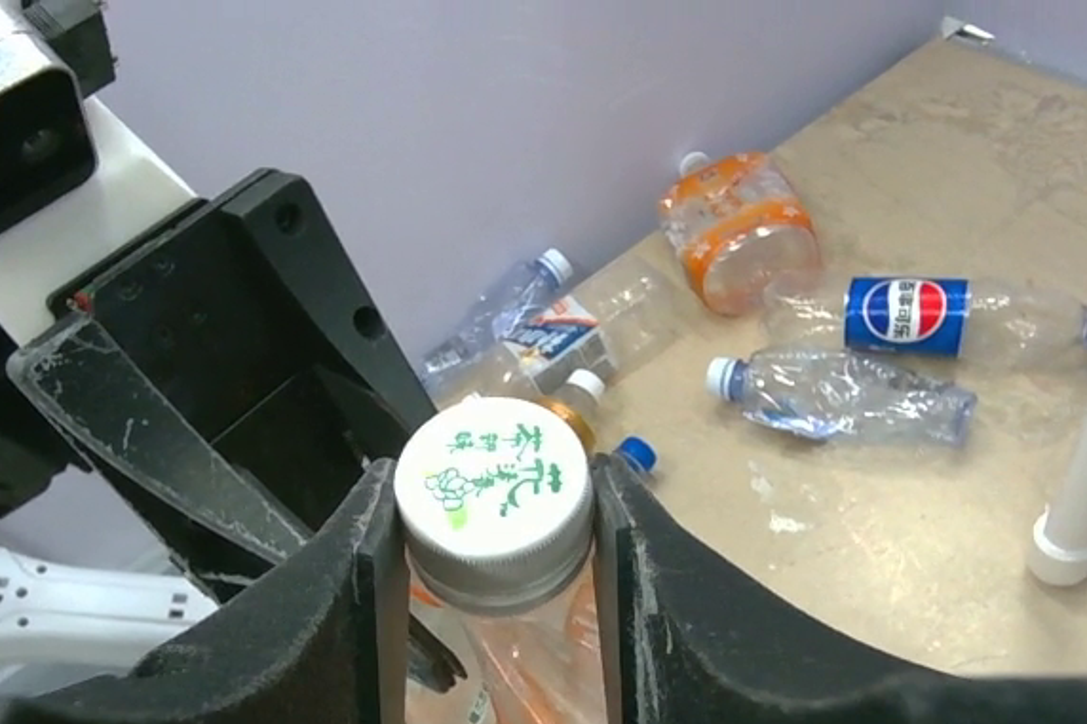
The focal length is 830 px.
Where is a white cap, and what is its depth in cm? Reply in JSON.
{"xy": [495, 485], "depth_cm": 13.4}
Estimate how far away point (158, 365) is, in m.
0.21
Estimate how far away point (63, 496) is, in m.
0.61
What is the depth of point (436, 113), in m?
0.61
